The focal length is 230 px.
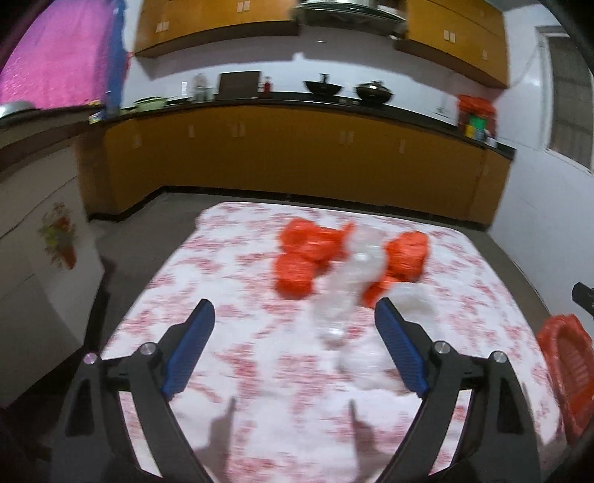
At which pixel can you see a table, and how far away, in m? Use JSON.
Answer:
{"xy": [223, 267], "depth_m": 0.285}

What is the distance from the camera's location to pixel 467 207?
4.963 ft

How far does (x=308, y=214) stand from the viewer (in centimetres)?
42.6

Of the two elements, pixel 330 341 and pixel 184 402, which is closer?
pixel 184 402

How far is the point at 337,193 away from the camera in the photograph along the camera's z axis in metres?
1.636

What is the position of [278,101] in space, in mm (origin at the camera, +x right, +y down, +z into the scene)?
(-118, -957, 1327)

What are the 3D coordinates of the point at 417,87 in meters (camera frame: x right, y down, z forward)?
(1.122, -1.428, 1.509)

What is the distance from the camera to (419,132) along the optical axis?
1.296 meters

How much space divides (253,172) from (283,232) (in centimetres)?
141.7

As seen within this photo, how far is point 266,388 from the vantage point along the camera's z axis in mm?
158

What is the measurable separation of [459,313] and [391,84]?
82.81 inches

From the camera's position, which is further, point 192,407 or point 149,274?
point 149,274

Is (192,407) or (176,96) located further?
(176,96)

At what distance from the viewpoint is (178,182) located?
1.709m

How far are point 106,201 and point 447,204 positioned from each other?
8.692 ft

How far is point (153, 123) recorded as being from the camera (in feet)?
4.526

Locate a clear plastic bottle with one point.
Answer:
(345, 293)

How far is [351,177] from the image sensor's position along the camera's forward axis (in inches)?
61.17

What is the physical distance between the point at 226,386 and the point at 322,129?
1.543 meters
